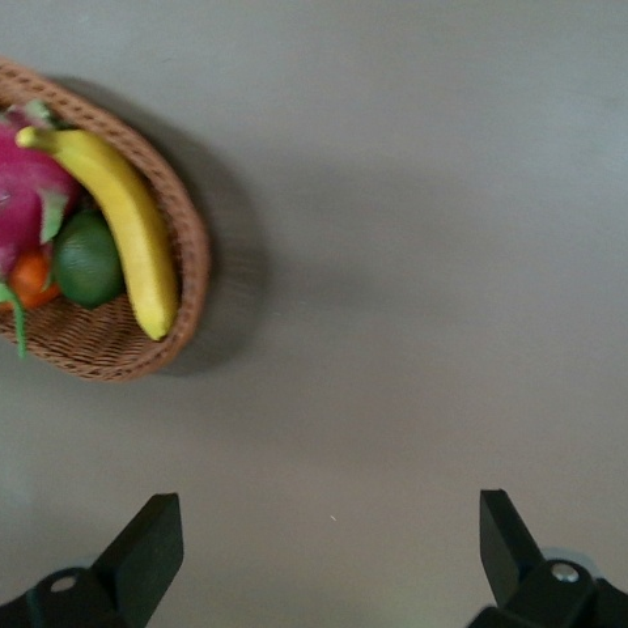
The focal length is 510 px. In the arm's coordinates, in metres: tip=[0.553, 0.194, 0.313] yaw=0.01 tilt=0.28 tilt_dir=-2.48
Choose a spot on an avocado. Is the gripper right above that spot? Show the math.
Avocado: pixel (88, 259)
Spot straight below the gripper: (426, 284)
Error right in the picture ≈ -0.288 m
Error up in the picture ≈ 0.030 m
Picture right, in the arm's axes = (cos(yaw), sin(yaw)) = (cos(0.01), sin(0.01)) = (1.000, 0.010)
Picture up, in the arm's axes = (-sin(yaw), cos(yaw)) = (-0.010, 1.000)
Move = error right · picture right + error up · picture up = -0.288 · (1.000, 0.010) + 0.030 · (-0.010, 1.000) = (-0.288, 0.027) m
Target = tip + move = (0.553, 0.194) + (-0.288, 0.027) = (0.265, 0.221) m
Distance to move = √((-0.288)² + 0.027²) = 0.289 m
Lined up (within 0.02 m)? 0.289 ≥ 0.02, so no
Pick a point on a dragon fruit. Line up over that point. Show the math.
Dragon fruit: pixel (0, 190)
Spot straight below the gripper: (426, 284)
Error right in the picture ≈ -0.328 m
Error up in the picture ≈ 0.091 m
Picture right, in the arm's axes = (cos(yaw), sin(yaw)) = (cos(0.01), sin(0.01)) = (1.000, 0.010)
Picture up, in the arm's axes = (-sin(yaw), cos(yaw)) = (-0.010, 1.000)
Move = error right · picture right + error up · picture up = -0.328 · (1.000, 0.010) + 0.091 · (-0.010, 1.000) = (-0.329, 0.088) m
Target = tip + move = (0.553, 0.194) + (-0.329, 0.088) = (0.224, 0.282) m
Distance to move = √((-0.329)² + 0.088²) = 0.341 m
Lined up already (within 0.02 m)? 0.341 ≥ 0.02, so no
